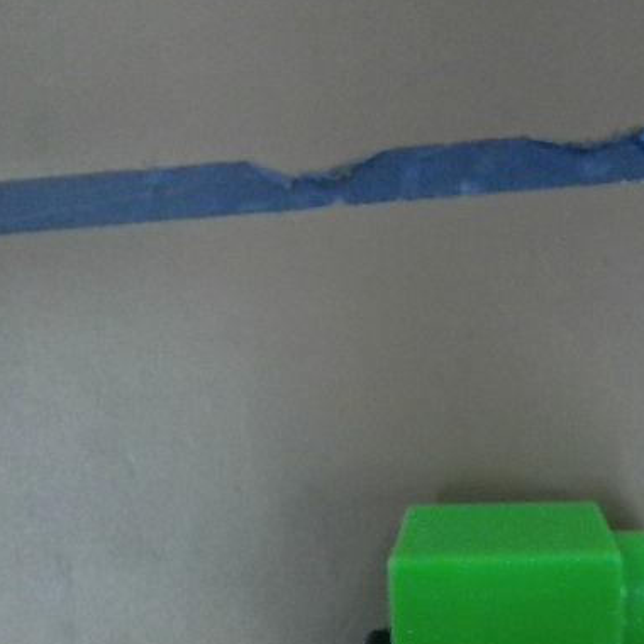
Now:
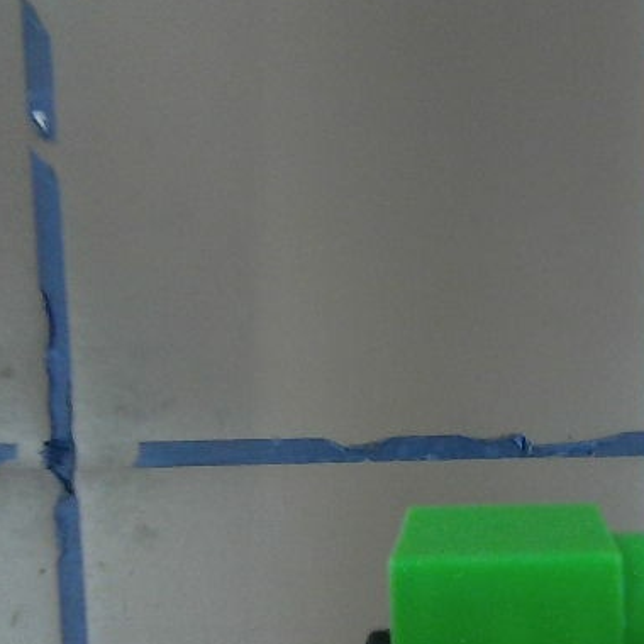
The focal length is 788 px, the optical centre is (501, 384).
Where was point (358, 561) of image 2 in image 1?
[339, 413]
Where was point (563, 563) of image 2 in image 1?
moved
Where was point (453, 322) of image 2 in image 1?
out of view
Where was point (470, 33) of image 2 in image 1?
out of view
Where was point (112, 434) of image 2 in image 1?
out of view
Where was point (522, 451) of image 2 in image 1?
out of view
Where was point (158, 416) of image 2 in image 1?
out of view
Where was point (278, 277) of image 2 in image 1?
out of view
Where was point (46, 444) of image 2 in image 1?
out of view
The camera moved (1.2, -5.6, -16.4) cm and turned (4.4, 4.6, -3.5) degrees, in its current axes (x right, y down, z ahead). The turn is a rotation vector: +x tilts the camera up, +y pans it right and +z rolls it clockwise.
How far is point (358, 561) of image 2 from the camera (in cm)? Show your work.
In image 1: (339, 413)
Lens distortion: small
Corrected for the turn = (339, 413) rotated by (-4.4, -4.6, 3.5) degrees = (267, 463)
Disparity in y = 463 − 561 = -98 px
Pixels from centre = 463 − 384 = 79 px
Depth = (focal length × move down − pixels from centre × move ahead) ÷ disparity = (788 × (-5.6) − 79 × (-16.4)) ÷ (-98) = (-4412.8 − (-1295.6)) ÷ (-98) = -3117.2 ÷ (-98) = 31.8 cm
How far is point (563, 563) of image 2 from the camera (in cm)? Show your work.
In image 1: it moved, so can't triangulate
Depth ≈ 12.9 cm
